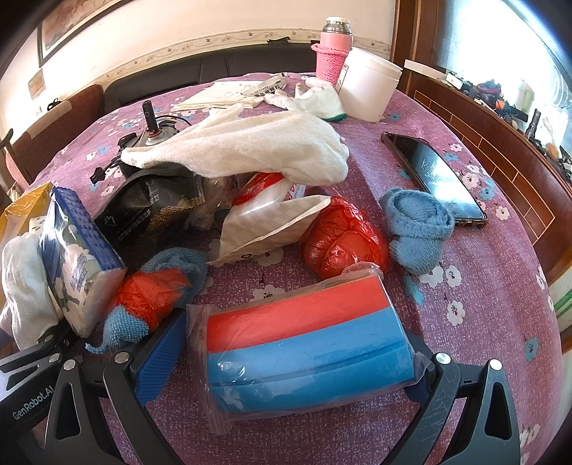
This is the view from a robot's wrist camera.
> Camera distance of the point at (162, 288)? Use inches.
3.5 in
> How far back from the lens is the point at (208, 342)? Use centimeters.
8.5 cm
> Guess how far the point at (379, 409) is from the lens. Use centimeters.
8.2 cm
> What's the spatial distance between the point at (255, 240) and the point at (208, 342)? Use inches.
2.2 in
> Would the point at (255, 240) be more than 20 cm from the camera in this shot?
No
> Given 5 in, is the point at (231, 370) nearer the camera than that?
Yes
